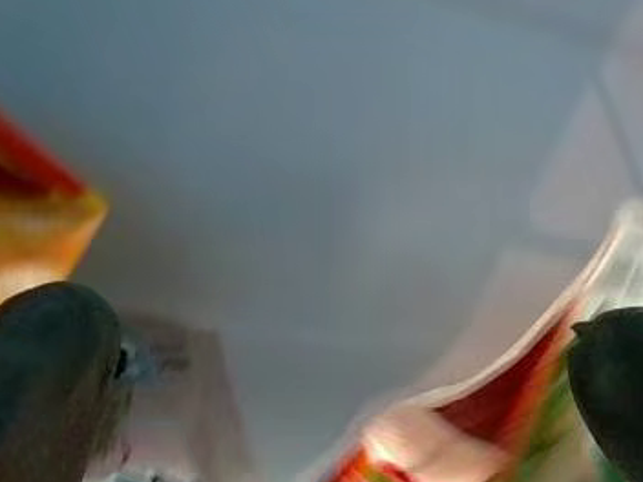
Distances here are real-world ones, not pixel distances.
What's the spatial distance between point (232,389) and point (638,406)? approx. 6.4 in
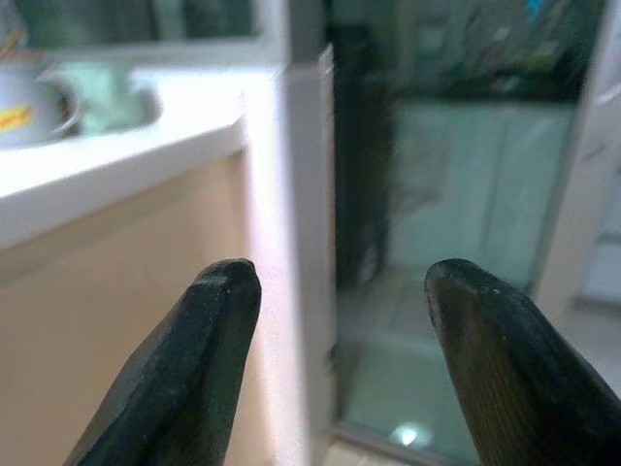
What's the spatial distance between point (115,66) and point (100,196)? approx. 8.5 in
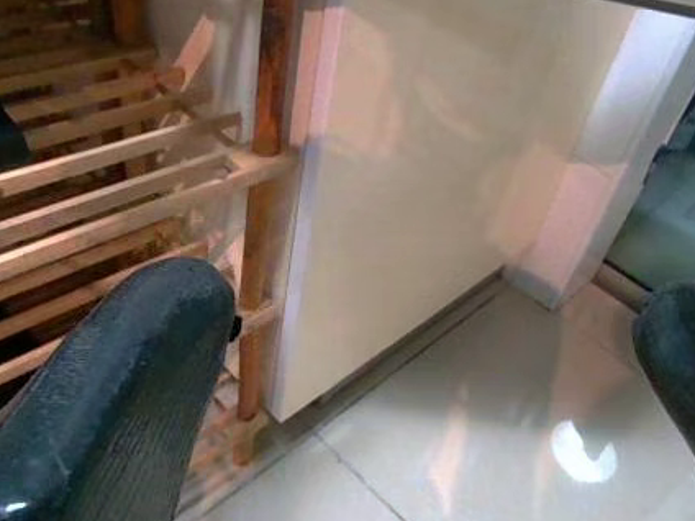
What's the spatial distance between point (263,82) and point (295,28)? approx. 2.2 in
